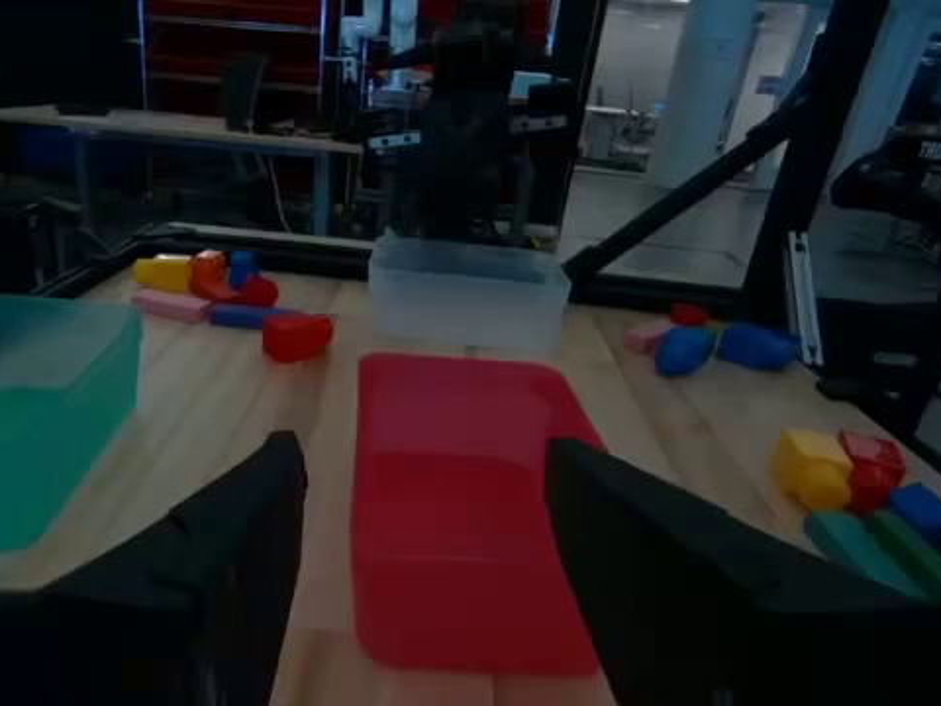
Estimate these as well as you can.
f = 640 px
If the red block located at (297,332) and the small blue block located at (924,510) swapped places, which way would the small blue block located at (924,510) have to move across the image, left or right?
left
Which way could the red block located at (297,332) slide in the image and risk hitting the small blue block located at (924,510), left or right?
right
In a depth map coloured red for near and blue for far, would the red block located at (297,332) be redder than the small blue block located at (924,510)?
no
